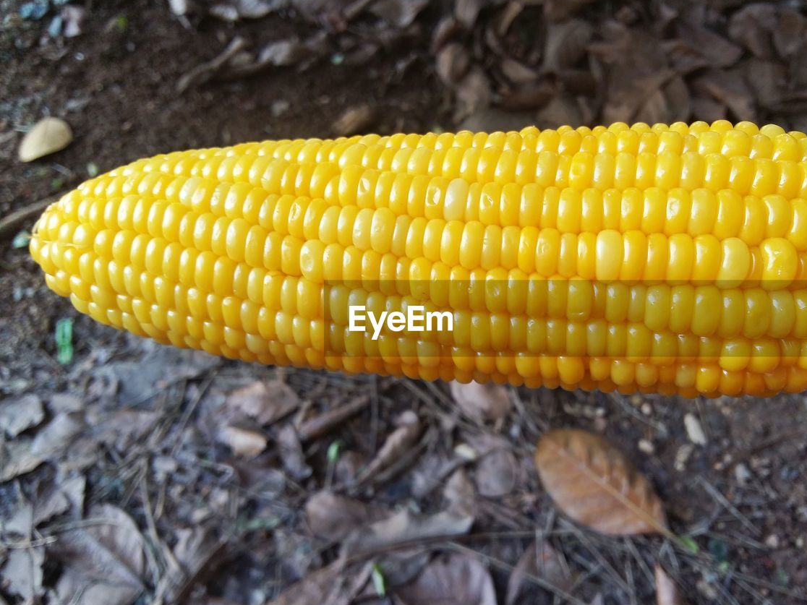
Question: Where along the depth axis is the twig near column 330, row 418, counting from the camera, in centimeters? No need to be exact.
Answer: About 30 cm.

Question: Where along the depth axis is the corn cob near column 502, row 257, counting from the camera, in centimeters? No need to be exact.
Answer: About 18 cm.

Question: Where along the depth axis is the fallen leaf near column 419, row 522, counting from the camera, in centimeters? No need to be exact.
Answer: About 28 cm.

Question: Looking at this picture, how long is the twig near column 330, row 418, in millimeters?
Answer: around 29 mm

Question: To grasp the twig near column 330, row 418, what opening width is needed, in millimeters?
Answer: Close to 6 mm.

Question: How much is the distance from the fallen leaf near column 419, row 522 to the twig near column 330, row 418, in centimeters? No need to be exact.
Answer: Just about 5 cm.

